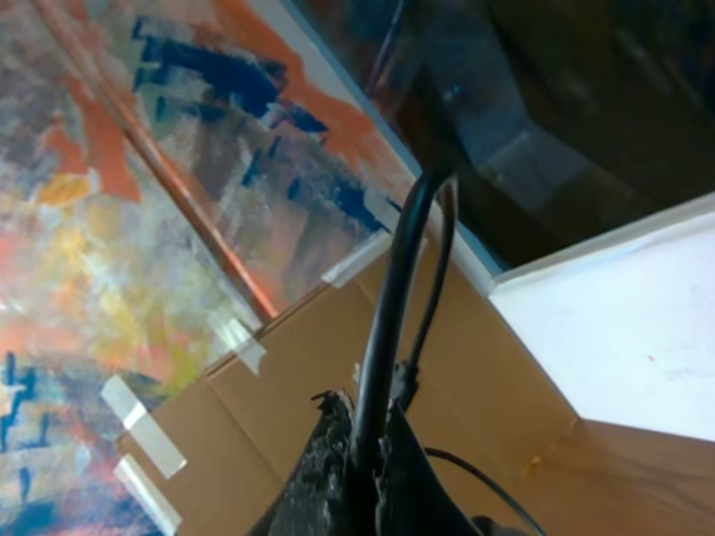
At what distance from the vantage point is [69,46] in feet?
3.63

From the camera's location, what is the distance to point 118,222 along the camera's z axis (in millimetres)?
1050

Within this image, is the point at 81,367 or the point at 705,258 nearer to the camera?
the point at 705,258

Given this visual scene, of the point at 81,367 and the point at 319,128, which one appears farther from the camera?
the point at 319,128

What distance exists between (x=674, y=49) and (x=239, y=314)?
141.7 cm

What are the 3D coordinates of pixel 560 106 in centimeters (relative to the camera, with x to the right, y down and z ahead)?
(53.8, -42.8, 127.8)

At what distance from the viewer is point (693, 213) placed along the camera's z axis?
0.59 meters

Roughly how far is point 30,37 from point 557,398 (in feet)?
4.85

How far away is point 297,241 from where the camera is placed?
3.633 feet

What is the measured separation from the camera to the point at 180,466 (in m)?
0.96

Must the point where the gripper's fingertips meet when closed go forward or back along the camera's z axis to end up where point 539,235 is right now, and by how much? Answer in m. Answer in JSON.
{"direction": "forward", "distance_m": 0.841}

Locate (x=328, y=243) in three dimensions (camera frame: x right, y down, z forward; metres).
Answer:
(-0.067, -0.057, 1.117)

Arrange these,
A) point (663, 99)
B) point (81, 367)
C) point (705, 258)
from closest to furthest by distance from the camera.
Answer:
1. point (705, 258)
2. point (81, 367)
3. point (663, 99)

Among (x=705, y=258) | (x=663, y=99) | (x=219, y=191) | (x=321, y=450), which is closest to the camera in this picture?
(x=321, y=450)

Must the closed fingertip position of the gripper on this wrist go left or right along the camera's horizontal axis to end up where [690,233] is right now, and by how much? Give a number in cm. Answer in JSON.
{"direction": "right", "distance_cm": 41.2}

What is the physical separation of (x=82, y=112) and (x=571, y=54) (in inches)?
49.49

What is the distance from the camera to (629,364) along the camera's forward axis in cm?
85.1

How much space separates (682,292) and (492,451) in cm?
58.2

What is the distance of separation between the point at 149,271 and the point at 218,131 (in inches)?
14.21

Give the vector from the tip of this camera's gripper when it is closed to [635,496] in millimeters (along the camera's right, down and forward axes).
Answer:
(457, 341, 699)

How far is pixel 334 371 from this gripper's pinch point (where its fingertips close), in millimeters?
974

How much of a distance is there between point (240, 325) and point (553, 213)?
0.67m

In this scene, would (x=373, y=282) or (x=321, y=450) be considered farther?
(x=373, y=282)

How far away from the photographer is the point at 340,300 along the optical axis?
1083mm

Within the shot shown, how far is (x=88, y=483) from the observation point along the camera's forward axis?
93.4cm

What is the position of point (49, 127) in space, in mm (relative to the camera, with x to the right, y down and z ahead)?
(-689, -316, 1064)

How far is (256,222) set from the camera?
1.10 meters
